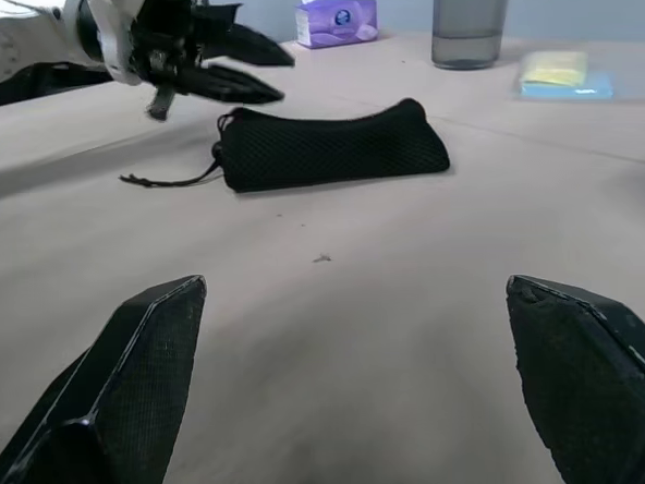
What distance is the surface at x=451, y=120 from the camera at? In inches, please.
About 14.8 in.
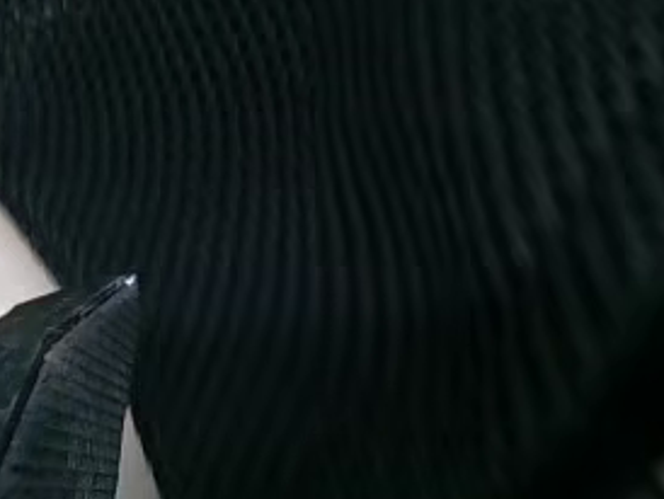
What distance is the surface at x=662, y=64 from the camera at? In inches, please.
About 3.6 in.
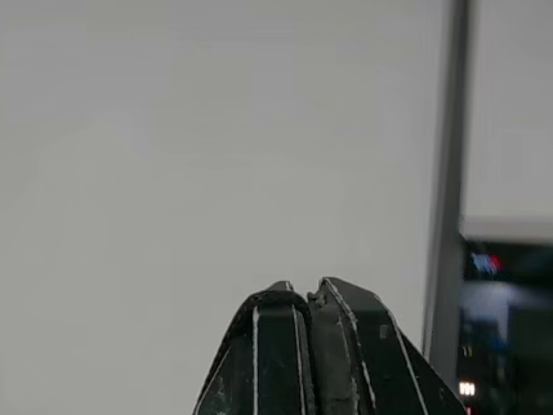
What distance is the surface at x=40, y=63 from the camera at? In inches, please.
About 32.5 in.
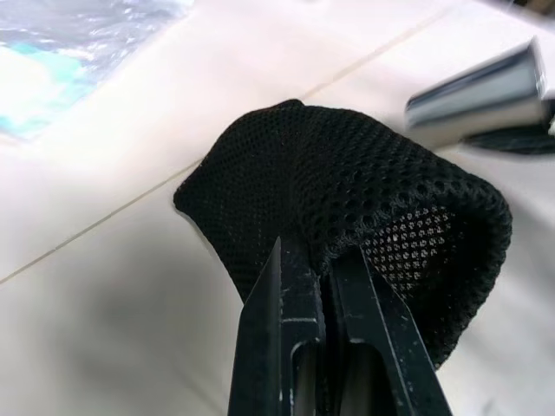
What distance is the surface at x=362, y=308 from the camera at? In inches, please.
About 2.4 in.
